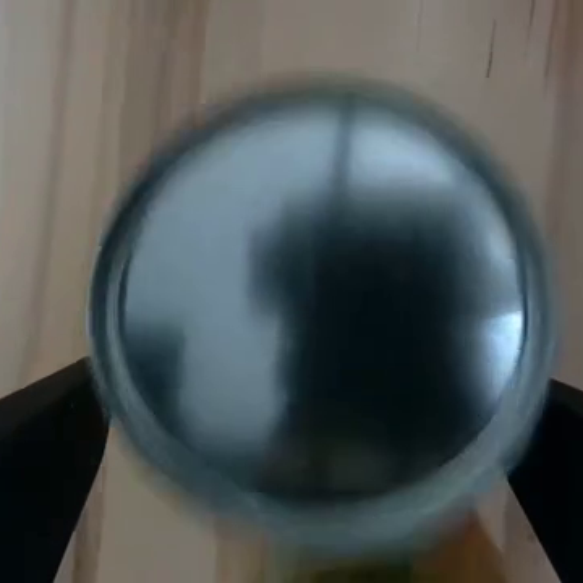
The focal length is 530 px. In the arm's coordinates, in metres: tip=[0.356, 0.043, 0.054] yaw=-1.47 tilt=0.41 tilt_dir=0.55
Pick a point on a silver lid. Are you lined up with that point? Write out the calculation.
Silver lid: at (319, 316)
Going straight down, the gripper lands at: (309, 388)
Offset right in the picture ≈ 0.005 m
Offset up in the picture ≈ 0.016 m
Picture right, in the arm's axes = (cos(yaw), sin(yaw)) = (cos(-1.47), sin(-1.47)) = (0.101, -0.995)
Picture up, in the arm's axes = (-sin(yaw), cos(yaw)) = (0.995, 0.101)
Move = offset right * picture right + offset up * picture up = 0.005 * (0.101, -0.995) + 0.016 * (0.995, 0.101) = (0.016, -0.003) m
New position = tip + move = (0.356, 0.043) + (0.016, -0.003) = (0.372, 0.040) m
Length of the move = sqrt(0.016^2 + (-0.003)^2) = 0.016 m
Lined up (within 0.02 m)? 0.016 < 0.02, so yes
